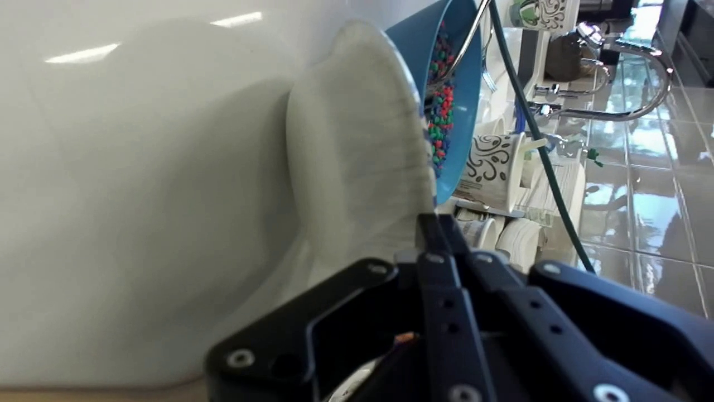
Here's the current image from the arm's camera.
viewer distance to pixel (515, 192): 458 mm
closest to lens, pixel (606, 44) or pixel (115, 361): Pixel (115, 361)
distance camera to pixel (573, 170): 898 mm
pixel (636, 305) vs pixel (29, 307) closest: Pixel (636, 305)
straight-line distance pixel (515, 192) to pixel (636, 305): 371 mm
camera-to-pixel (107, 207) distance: 163 mm
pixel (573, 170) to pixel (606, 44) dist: 1212 mm
